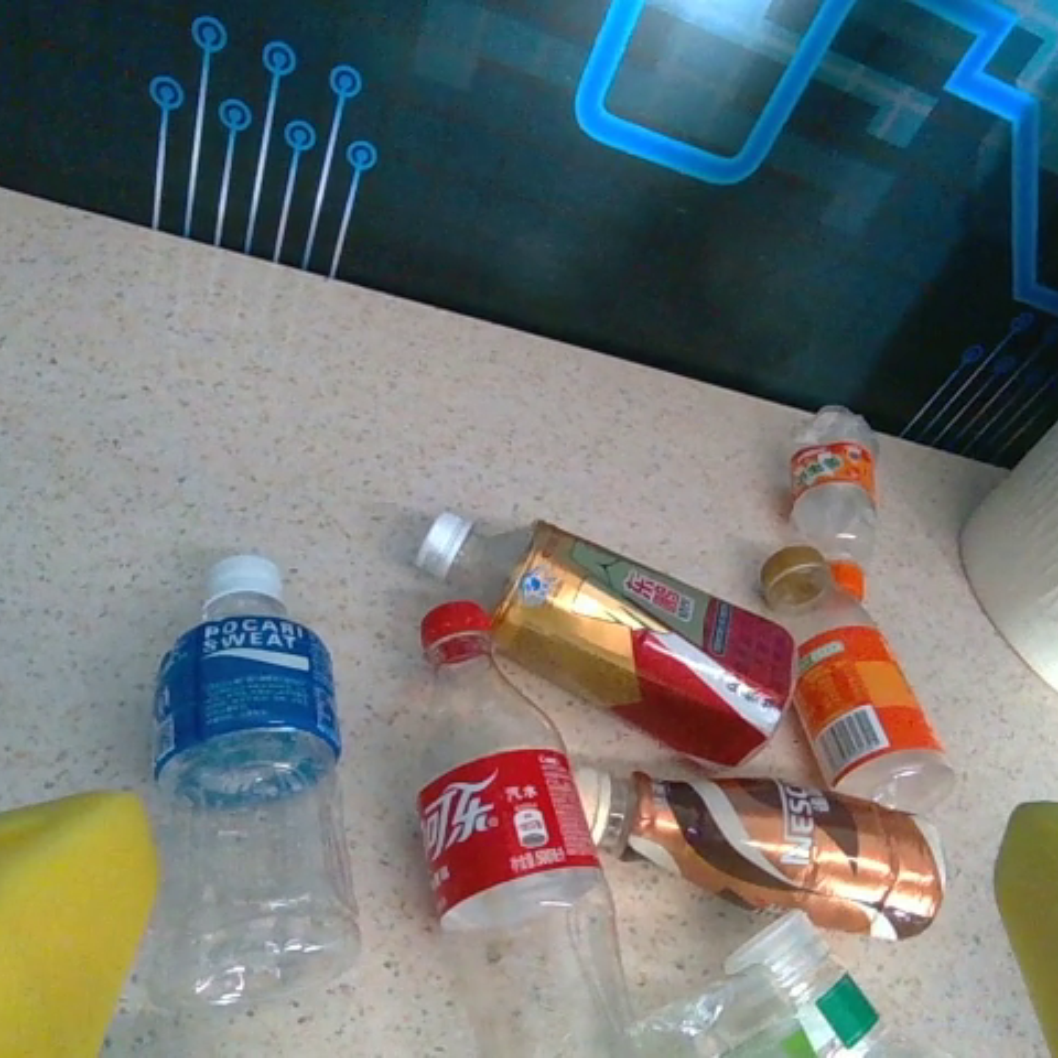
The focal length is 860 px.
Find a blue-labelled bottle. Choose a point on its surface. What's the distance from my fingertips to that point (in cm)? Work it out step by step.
Where the fingertips would meet: at (573, 843), depth: about 9.3 cm
Blue-labelled bottle: at (256, 915), depth: about 24.7 cm
Ahead = object depth - fingertip depth = 24.7 - 9.3 = 15.4 cm
Right of the fingertips: about -9.0 cm
Down from the fingertips: about 7.8 cm
Straight-line distance = sqrt(ahead^2 + right^2 + down^2) = sqrt(15.4^2 + (-9.0)^2 + 7.8^2) = 19.5 cm
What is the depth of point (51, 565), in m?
0.358
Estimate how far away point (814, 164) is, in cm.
56.1
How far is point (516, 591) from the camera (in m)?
0.380
